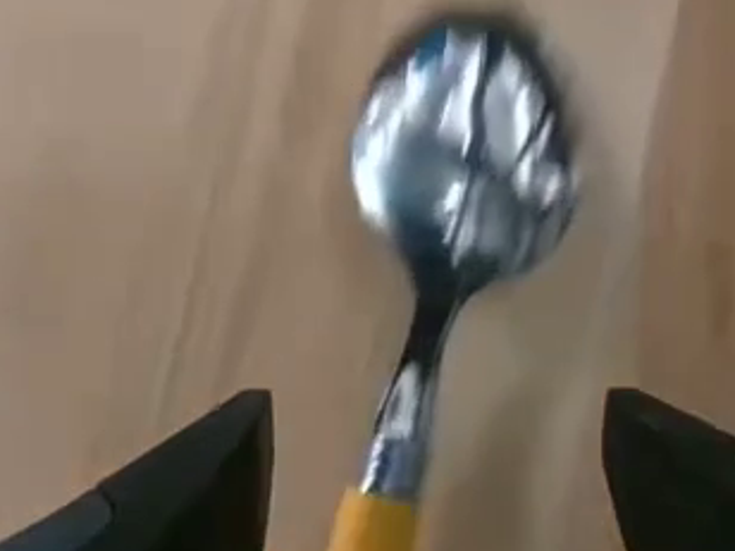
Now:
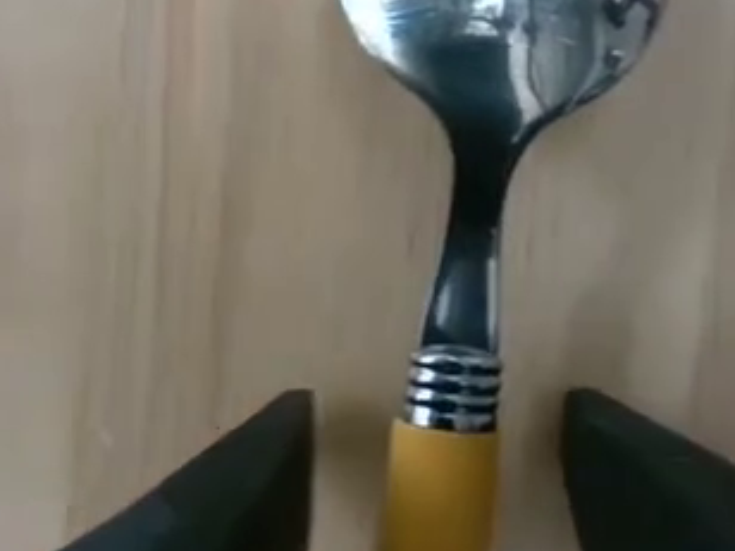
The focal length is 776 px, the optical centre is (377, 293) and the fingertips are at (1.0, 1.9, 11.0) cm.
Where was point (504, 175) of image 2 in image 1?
[453, 308]
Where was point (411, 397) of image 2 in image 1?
[360, 470]
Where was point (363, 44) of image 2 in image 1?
[360, 199]
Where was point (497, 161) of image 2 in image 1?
[449, 294]
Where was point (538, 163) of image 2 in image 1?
[476, 315]
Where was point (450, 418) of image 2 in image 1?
[387, 488]
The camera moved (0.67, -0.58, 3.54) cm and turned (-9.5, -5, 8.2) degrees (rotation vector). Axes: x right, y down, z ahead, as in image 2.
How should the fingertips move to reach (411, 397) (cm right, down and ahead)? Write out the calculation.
Same point in image 1: (360, 470)
Lens distortion: small
Without the rotation = (360, 470) rotated by (9.5, 5, -8.2) degrees = (443, 335)
Disparity in y = 335 − 397 = -62 px
Pixels from centre = 335 − 293 = 42 px
Depth = (focal length × move down − pixels from centre × move ahead) / disparity = (776 × (-0.58) − 42 × 3.54) / (-62) = (-450.08 − 148.68) / (-62) = -598.76 / (-62) = 9.7 cm
Right of the camera = (x − centre x) × depth / focal length = (411 − 377) × 9.7 / 776 = 0.4 cm
Down from the camera = (y − centre y) × depth / focal length = (397 − 293) × 9.7 / 776 = 1.3 cm
Offset = (right, down, depth) − fingertips = (0.4, 1.3, 9.7) − (1.0, 1.9, 11.0) = (-0.6, -0.6, -1.3) cm
Is that point where the fingertips would close? maybe
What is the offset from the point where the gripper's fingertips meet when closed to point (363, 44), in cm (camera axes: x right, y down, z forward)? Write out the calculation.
Same point in image 1: (360, 199)
Lens distortion: small
Without the rotation = (360, 199) rotated by (9.5, 5, -8.2) degrees = (405, 63)
Disparity in x = 405 − 363 = 42 px
Pixels from centre = 405 − 377 = 28 px
Depth = (focal length × move right − pixels from centre × move ahead) / disparity = (776 × 0.67 − 28 × 3.54) / 42 = (519.92 − 99.12) / 42 = 420.8 / 42 = 10.0 cm
Right of the camera = (x − centre x) × depth / focal length = (363 − 377) × 10.0 / 776 = -0.2 cm
Down from the camera = (y − centre y) × depth / focal length = (44 − 293) × 10.0 / 776 = -3.2 cm
Offset = (right, down, depth) − fingertips = (-0.2, -3.2, 10.0) − (1.0, 1.9, 11.0) = (-1.2, -5.1, -1.0) cm
Is that point where the fingertips would close? no
